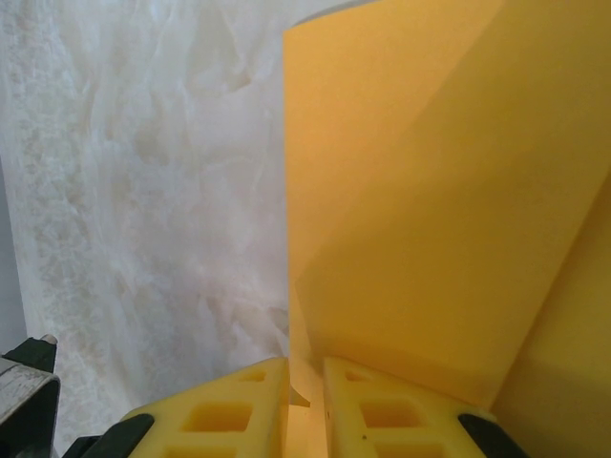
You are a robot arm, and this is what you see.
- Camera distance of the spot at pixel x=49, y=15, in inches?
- around 8.8 in
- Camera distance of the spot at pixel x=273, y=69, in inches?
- around 3.8 in
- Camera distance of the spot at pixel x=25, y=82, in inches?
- around 11.4 in
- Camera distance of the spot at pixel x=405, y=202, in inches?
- around 2.8 in
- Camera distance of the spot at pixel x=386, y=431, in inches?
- around 2.3 in
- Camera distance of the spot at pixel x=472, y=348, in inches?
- around 2.7 in
